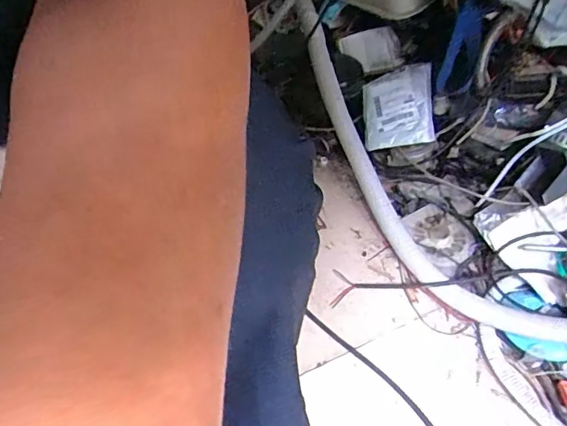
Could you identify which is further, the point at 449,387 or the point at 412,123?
the point at 412,123

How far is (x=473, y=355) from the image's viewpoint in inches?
27.85

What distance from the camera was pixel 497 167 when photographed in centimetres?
86.5

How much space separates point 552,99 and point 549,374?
42.0 cm

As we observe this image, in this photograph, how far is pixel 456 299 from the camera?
74.5 cm

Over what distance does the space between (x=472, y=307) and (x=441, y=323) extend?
51 mm

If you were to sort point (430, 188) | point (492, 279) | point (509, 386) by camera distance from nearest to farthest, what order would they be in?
point (509, 386)
point (492, 279)
point (430, 188)

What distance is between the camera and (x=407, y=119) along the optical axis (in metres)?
0.863

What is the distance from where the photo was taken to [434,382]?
0.689 metres

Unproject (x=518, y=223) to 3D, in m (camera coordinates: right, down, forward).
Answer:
(0.361, 0.017, 0.755)

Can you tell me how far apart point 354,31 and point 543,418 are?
2.366ft

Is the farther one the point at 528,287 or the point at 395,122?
the point at 395,122

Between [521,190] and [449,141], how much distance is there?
0.158 m

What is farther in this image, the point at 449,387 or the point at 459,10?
the point at 459,10

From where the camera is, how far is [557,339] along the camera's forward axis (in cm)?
66.9

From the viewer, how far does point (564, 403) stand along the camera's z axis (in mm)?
658

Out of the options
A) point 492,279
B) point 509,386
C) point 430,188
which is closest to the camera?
point 509,386

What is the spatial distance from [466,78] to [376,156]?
0.203 meters

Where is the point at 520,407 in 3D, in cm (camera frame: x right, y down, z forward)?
(31.8, 26.1, 66.0)

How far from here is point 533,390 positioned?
67.2 centimetres

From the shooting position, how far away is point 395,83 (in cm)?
90.0

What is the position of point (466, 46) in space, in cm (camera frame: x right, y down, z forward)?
(29.6, -26.8, 79.3)

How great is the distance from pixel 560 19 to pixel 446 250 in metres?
0.407
